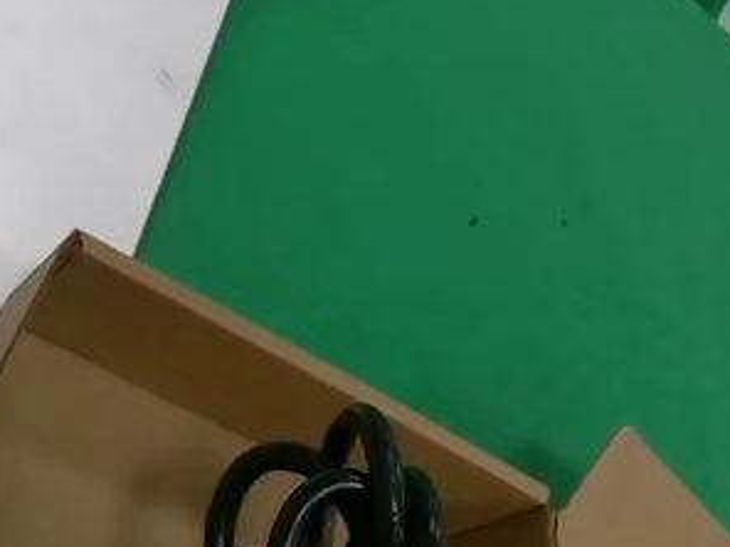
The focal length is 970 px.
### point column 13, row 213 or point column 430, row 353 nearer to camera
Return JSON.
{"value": "point column 13, row 213"}

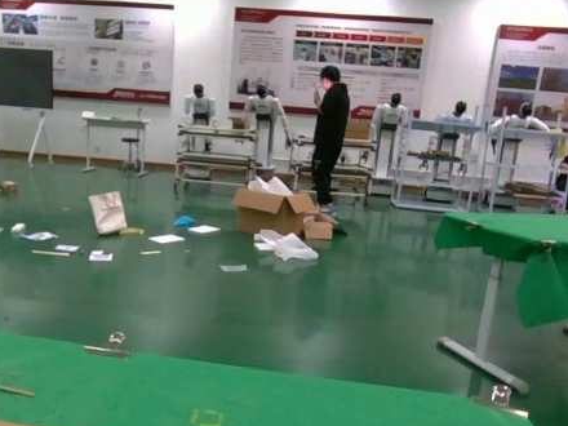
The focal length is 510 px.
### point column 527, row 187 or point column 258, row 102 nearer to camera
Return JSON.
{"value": "point column 527, row 187"}

